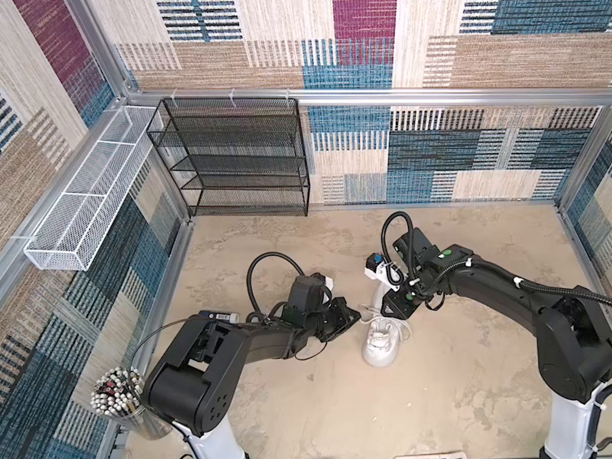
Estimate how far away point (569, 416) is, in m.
0.577
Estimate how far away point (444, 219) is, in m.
1.201
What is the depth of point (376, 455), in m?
0.796
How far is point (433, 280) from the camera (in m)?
0.680
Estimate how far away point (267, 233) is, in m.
1.169
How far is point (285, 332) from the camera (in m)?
0.683
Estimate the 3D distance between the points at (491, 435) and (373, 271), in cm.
41.8
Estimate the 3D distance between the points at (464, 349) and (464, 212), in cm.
45.5
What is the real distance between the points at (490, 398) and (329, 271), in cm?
50.0
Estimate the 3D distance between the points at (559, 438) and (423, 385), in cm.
30.9
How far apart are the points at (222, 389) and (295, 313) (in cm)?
28.7
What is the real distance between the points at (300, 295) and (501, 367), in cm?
49.2
